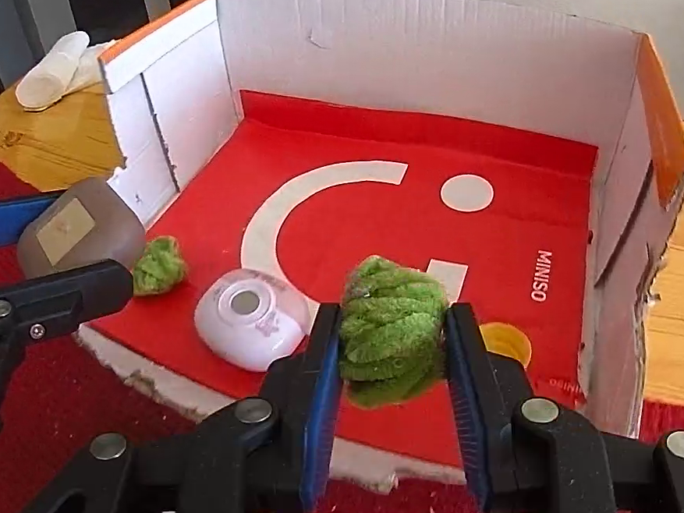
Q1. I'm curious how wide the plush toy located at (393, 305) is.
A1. 2 cm

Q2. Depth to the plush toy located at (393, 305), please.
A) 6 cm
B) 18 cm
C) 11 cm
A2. C) 11 cm

